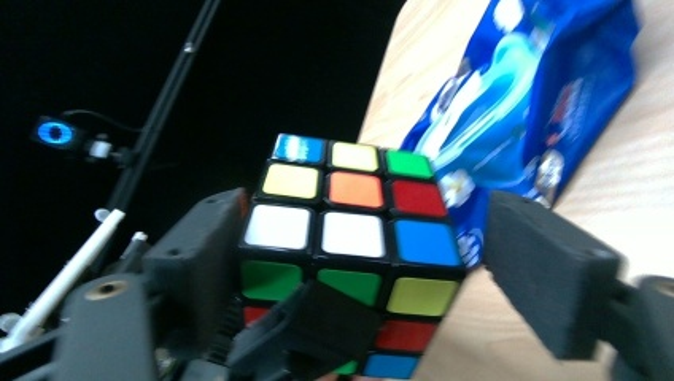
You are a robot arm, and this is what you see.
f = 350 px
If I drew a straight line from the spot at (226, 75) to the cube @ (350, 238), how long would it be? 107.2 cm.
how much further back is the cube @ (350, 238) compared to the spot at (630, 299) 3.0 cm.
i need the depth for the spot at (420, 138) 28.7 cm.
dist the spot at (630, 299) to the spot at (86, 154)? 108.1 cm.
The spot at (491, 94) farther than the spot at (647, 56) by? 4.4 cm.
If I'm looking through this camera, how far away is the spot at (96, 69)? 90.1 cm.
Find the distance between the spot at (491, 94) and the spot at (420, 138). 8.4 cm.
Taking the spot at (86, 154) as the reference, how far behind it is the spot at (226, 75) in depth? 16.1 cm.
